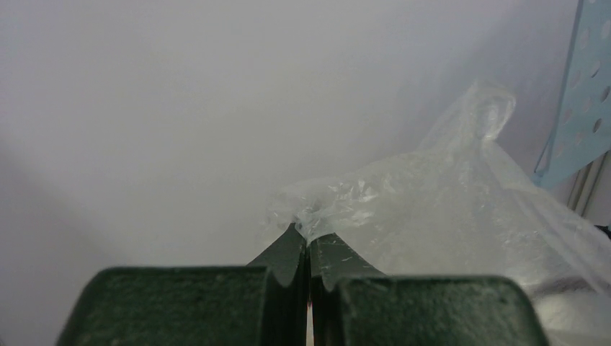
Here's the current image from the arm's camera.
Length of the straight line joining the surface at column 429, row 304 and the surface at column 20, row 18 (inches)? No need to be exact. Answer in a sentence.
The real-world distance between the surface at column 429, row 304 and the surface at column 20, row 18 is approximately 20 in.
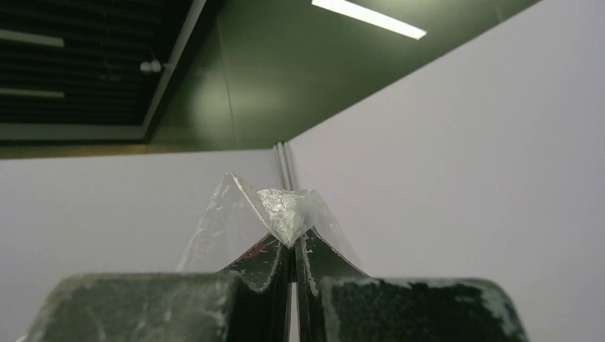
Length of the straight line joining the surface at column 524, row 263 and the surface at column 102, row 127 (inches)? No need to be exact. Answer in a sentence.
The real-world distance between the surface at column 524, row 263 and the surface at column 102, row 127 is approximately 127 in.
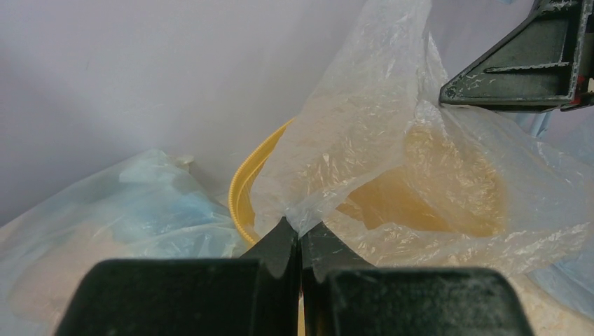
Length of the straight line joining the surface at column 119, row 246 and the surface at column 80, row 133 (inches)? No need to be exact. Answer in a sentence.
The real-world distance between the surface at column 119, row 246 and the surface at column 80, row 133 is approximately 9 in.
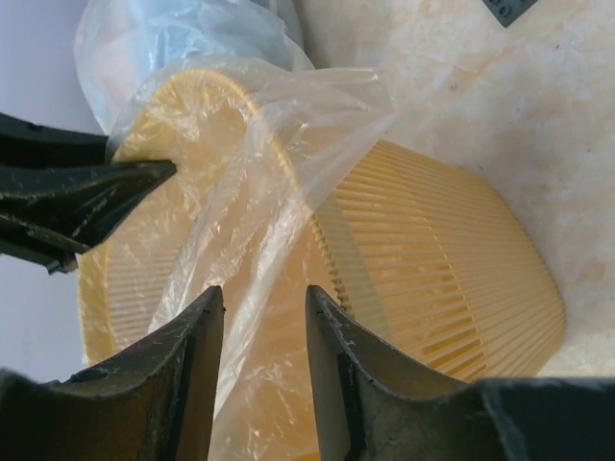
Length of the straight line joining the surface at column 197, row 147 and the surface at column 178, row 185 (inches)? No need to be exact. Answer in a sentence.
The real-world distance between the surface at column 197, row 147 and the surface at column 178, row 185 is approximately 2 in.
